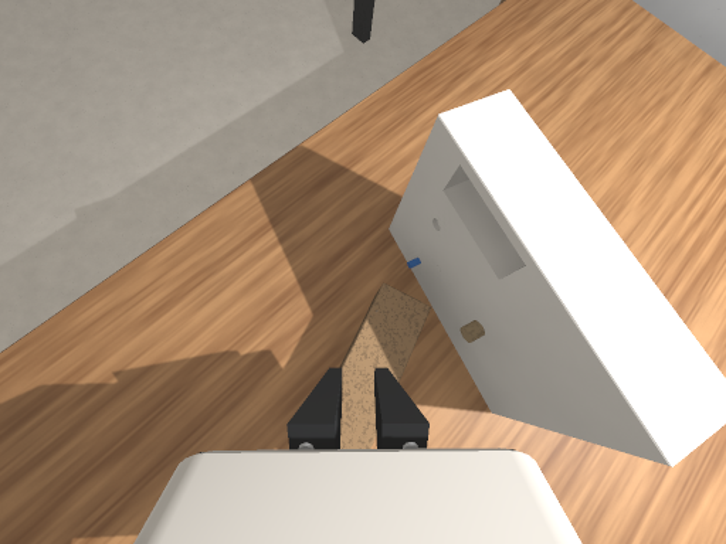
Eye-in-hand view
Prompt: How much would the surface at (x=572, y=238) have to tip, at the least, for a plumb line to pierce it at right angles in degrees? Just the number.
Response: 0

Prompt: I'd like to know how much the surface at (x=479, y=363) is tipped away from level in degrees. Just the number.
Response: 90

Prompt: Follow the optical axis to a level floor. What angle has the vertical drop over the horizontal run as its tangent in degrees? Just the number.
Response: 72

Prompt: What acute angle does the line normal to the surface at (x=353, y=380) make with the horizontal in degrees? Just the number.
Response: 90

